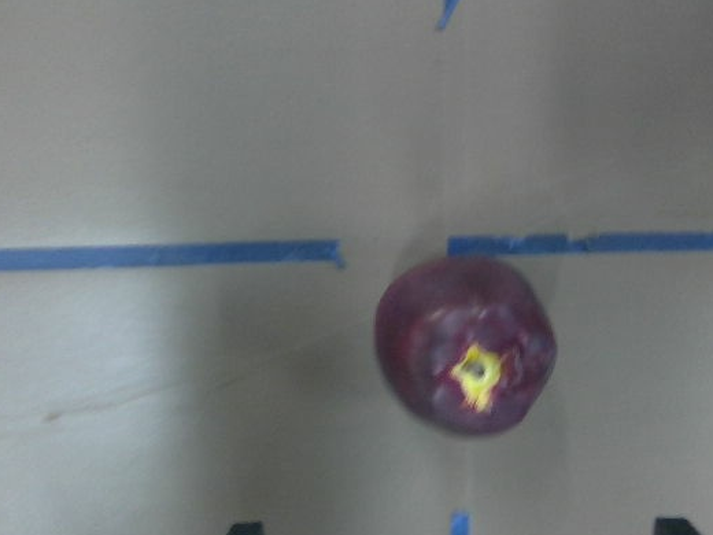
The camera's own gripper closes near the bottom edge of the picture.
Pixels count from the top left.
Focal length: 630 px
<question>State whether the dark maroon apple appears left or right of the gripper.</question>
<answer>right</answer>
<question>What's the forward offset of the dark maroon apple from the fingertips along the tool axis, in cm? Just the number.</question>
<answer>10.6</answer>
<question>How much up or down, in gripper terms, separates the jaws' aim from the dark maroon apple, in cm?</question>
<answer>up by 3.3</answer>
